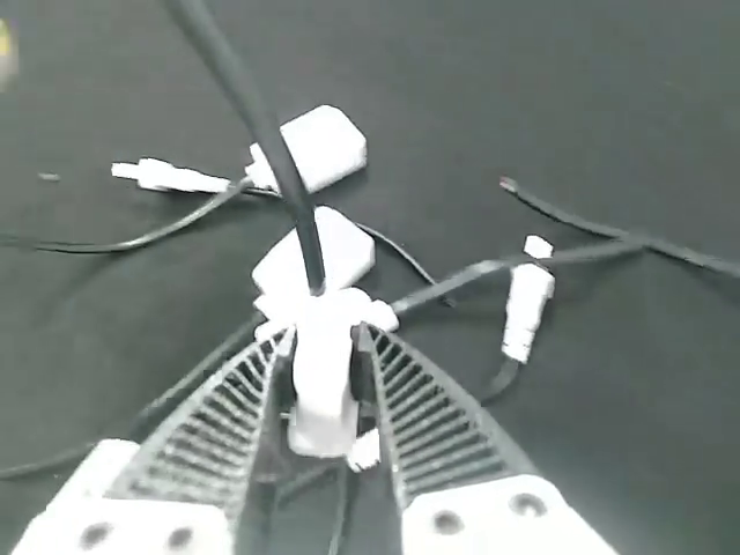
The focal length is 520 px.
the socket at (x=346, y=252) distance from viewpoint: 23.4 cm
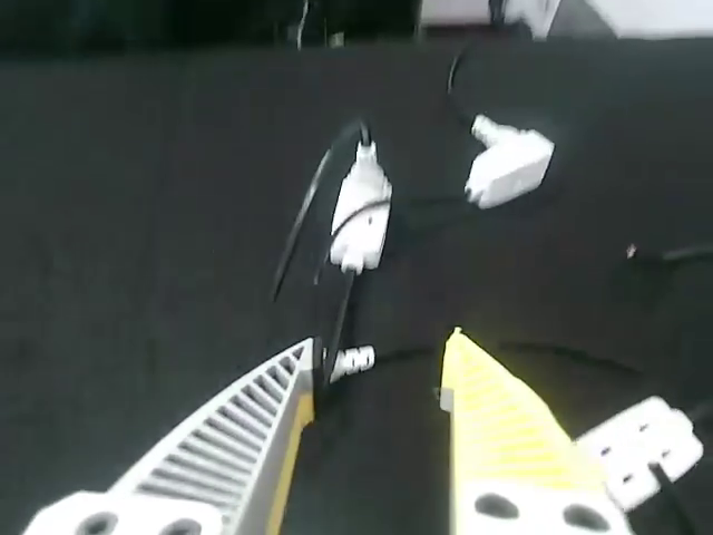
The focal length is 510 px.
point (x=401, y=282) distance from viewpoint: 27.5 cm
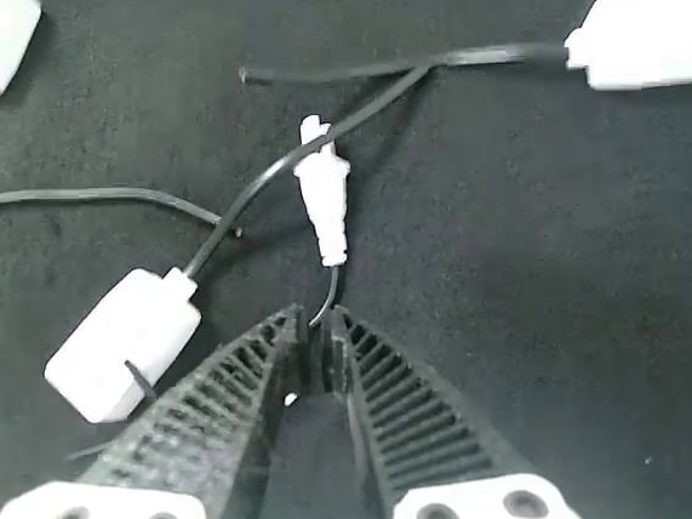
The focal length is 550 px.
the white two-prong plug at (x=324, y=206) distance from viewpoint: 19.7 cm
